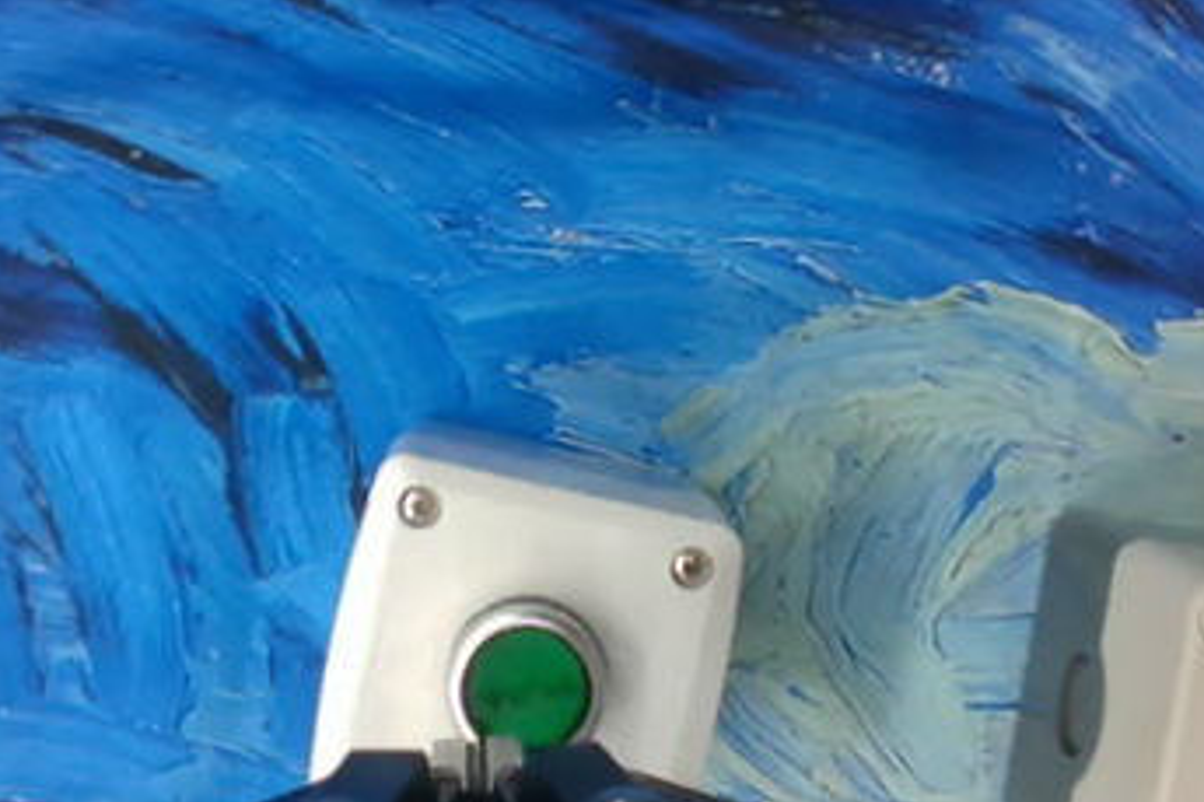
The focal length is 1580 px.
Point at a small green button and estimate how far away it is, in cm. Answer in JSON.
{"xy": [530, 691], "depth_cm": 28.6}
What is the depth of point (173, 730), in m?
0.37
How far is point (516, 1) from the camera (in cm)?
36.1
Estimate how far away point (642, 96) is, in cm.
36.2
